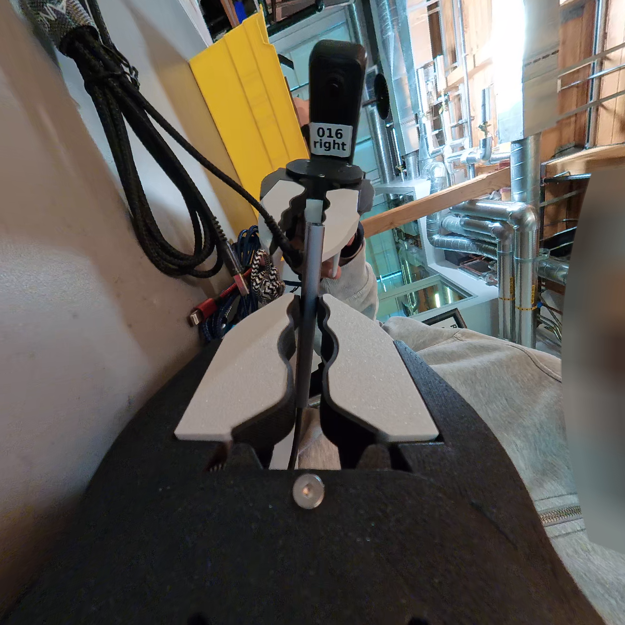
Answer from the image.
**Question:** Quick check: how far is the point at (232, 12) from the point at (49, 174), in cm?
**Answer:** Approximately 367.3 centimeters.

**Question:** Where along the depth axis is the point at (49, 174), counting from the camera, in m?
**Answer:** Approximately 0.092 meters.

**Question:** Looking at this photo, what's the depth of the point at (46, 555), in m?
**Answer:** Approximately 0.060 meters.

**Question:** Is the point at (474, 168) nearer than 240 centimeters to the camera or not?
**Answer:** No.

